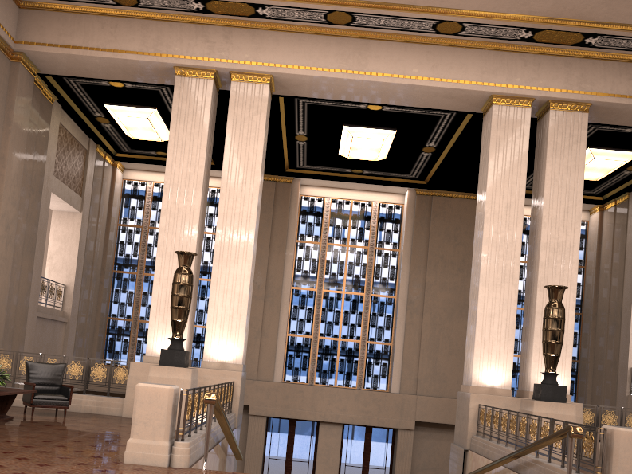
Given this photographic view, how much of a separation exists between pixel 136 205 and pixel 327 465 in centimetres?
907

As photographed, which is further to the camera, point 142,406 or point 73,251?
point 73,251

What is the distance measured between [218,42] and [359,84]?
8.67 feet

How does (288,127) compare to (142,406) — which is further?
(288,127)

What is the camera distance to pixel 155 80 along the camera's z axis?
547 inches

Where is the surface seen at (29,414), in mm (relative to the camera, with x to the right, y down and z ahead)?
(-4497, 2770, 10661)

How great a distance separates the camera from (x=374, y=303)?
19811 mm

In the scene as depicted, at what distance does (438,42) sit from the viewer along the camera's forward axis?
43.2 ft

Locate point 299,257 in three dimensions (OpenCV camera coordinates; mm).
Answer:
(-479, 600, 20016)

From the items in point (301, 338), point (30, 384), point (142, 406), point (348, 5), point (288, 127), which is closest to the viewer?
point (142, 406)

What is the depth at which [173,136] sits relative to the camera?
510 inches

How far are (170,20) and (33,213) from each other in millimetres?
4806

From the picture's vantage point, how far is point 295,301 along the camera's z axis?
779 inches

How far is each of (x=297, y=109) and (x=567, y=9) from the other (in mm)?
5545

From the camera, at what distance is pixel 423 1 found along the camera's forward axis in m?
12.2

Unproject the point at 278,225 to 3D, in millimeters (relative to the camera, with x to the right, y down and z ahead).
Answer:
(-1038, -291, 19548)

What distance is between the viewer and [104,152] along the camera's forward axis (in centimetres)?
1889

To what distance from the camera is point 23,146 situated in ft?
44.1

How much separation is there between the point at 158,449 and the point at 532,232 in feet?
28.9

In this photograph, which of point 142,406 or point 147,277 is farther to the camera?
point 147,277

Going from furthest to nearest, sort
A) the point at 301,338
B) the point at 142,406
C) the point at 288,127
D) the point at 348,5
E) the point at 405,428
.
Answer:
the point at 301,338
the point at 405,428
the point at 288,127
the point at 348,5
the point at 142,406

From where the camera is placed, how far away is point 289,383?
1838 centimetres

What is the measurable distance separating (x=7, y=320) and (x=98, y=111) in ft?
17.8
